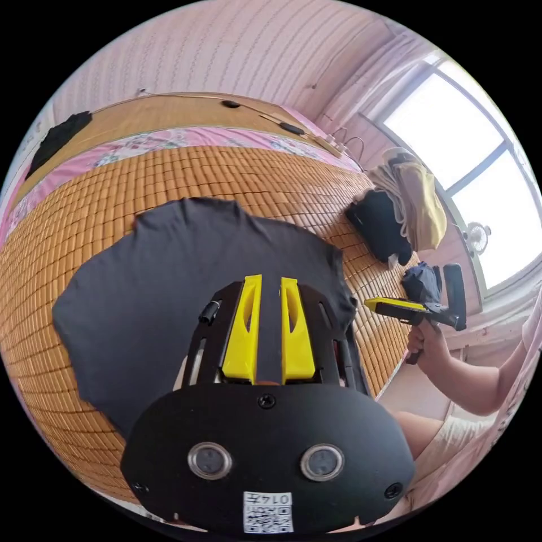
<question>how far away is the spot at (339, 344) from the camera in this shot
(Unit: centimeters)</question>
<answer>7.2 cm</answer>
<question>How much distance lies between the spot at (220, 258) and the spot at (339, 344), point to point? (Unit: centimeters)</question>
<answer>24.2 cm</answer>
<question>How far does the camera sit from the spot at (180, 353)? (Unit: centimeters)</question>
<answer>18.7 cm</answer>
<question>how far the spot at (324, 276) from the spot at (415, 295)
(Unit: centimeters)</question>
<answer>48.4 cm</answer>
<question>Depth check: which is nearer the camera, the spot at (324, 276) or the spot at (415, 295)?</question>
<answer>the spot at (324, 276)</answer>
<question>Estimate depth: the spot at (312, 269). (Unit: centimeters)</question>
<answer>34.4 cm</answer>
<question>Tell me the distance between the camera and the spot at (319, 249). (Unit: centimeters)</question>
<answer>37.5 cm</answer>
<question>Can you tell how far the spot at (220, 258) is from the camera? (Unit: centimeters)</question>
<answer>26.8 cm</answer>
